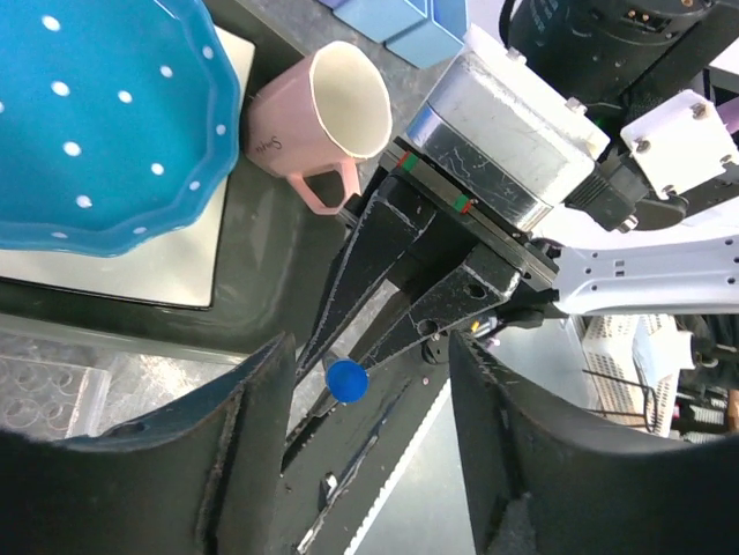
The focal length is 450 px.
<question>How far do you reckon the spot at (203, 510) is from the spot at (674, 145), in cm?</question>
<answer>about 12.5cm</answer>
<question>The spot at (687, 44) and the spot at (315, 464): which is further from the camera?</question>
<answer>the spot at (315, 464)</answer>
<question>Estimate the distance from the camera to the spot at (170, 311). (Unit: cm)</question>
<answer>about 31.6cm</answer>
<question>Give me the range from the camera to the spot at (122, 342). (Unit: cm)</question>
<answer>about 25.0cm</answer>
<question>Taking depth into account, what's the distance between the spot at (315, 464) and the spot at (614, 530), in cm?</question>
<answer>about 40.7cm</answer>
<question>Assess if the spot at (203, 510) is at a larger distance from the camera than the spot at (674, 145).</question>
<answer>no</answer>
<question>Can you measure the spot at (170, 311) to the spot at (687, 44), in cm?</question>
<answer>about 31.8cm</answer>
